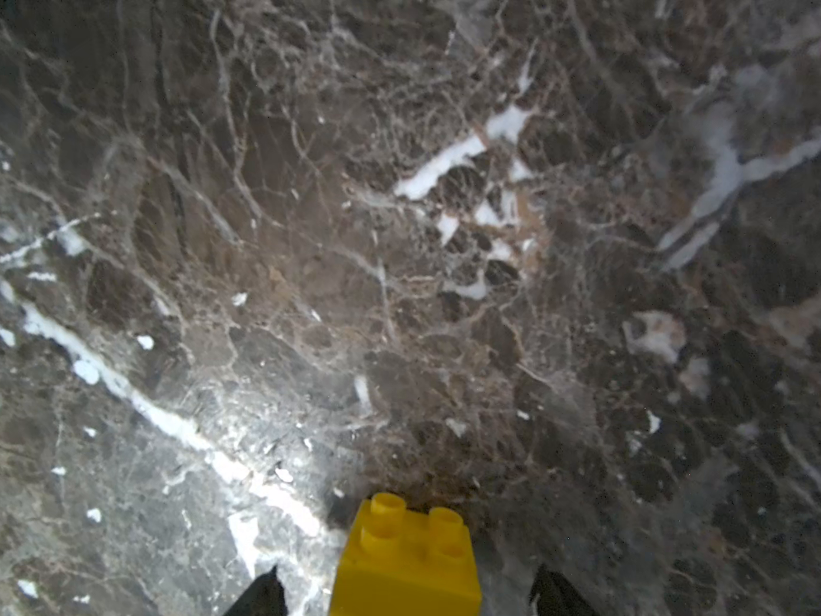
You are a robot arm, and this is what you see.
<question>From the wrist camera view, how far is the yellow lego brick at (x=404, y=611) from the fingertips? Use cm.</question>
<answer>I'd put it at 1.0cm.</answer>
